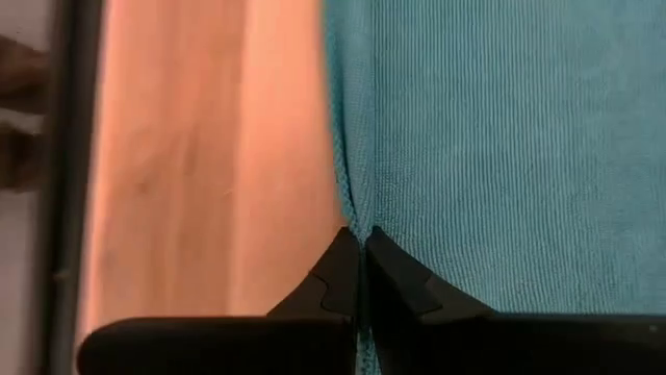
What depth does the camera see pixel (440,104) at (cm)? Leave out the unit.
10.8
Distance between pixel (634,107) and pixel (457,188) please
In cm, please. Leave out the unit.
6.2
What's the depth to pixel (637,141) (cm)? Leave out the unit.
10.6
